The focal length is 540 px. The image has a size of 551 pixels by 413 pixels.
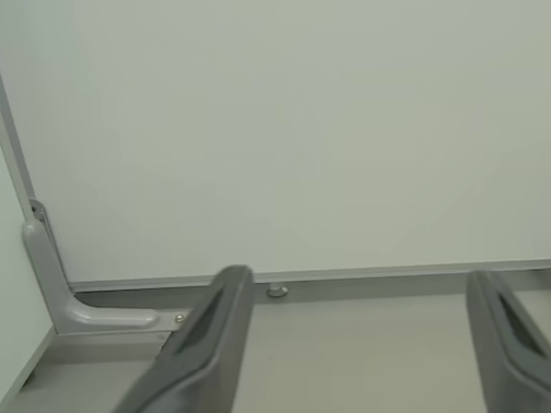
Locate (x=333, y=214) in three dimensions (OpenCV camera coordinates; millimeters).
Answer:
(99, 14, 895)

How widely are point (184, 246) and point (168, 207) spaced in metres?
0.074

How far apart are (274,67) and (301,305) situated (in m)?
0.422

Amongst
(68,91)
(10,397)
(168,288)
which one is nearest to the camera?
(10,397)

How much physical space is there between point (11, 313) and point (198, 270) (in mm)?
301

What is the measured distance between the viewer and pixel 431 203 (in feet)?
2.894

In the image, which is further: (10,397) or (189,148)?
(189,148)

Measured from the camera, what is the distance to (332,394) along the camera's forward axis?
76.6cm

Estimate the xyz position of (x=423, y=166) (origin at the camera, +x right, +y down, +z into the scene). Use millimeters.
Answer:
(241, -65, 857)

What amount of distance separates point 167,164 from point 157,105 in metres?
0.091

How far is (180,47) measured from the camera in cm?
79.7

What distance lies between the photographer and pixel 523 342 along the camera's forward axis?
0.084 metres

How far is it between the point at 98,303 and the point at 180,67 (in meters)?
0.450

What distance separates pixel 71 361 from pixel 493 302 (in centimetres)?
90.4

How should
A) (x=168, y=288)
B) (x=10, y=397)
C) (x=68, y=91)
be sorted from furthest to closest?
1. (x=168, y=288)
2. (x=68, y=91)
3. (x=10, y=397)

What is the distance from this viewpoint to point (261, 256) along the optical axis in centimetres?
92.5

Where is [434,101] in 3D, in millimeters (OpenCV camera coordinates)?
(245, -162, 815)

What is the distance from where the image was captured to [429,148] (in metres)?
0.845

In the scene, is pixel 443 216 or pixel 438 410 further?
pixel 443 216

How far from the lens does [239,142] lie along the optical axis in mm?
850

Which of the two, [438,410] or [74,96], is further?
[74,96]

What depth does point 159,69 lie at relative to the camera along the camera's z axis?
2.658 ft

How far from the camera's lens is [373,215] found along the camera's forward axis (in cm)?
89.5
